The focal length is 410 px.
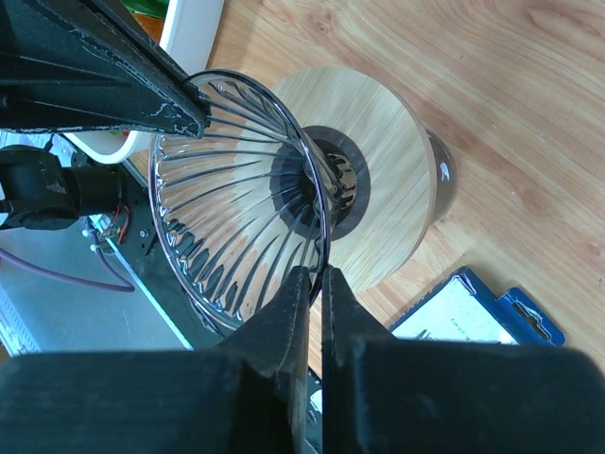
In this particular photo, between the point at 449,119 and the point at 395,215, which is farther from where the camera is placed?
the point at 449,119

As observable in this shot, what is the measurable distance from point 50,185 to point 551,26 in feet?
1.581

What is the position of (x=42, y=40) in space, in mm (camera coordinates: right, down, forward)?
(-90, -65, 142)

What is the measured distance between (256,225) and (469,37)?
0.704 ft

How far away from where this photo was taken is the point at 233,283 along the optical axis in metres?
0.195

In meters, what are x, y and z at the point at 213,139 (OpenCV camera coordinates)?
(-0.042, -0.042, 0.195)

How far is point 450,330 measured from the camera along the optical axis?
0.298 m

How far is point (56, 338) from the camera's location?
722 mm

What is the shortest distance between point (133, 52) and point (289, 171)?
89 millimetres

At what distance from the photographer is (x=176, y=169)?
197 millimetres

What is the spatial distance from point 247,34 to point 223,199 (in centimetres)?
25.9

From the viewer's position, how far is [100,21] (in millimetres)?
140

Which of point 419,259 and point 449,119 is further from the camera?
point 419,259

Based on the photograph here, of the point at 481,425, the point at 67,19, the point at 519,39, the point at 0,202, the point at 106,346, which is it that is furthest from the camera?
the point at 106,346

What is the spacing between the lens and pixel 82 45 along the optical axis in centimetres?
14.4

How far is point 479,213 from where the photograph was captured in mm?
304

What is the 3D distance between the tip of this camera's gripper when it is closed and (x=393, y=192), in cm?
6.9

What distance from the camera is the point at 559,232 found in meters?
0.276

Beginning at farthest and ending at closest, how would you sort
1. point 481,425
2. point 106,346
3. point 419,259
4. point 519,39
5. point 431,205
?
point 106,346 → point 419,259 → point 519,39 → point 431,205 → point 481,425

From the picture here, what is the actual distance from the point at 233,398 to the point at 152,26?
43.2 centimetres

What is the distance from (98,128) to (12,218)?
12.95 inches

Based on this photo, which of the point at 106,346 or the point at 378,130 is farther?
the point at 106,346

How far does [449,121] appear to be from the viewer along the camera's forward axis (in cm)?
30.6

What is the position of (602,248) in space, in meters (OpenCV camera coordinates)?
(0.202, 0.014, 0.264)

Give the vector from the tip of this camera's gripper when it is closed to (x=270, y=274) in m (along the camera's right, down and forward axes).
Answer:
(-0.014, 0.006, 0.047)

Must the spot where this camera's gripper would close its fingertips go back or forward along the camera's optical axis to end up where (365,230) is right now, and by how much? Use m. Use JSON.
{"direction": "forward", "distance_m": 0.052}

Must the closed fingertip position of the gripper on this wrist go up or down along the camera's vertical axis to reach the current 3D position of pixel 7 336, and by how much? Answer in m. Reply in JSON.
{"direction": "down", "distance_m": 0.206}
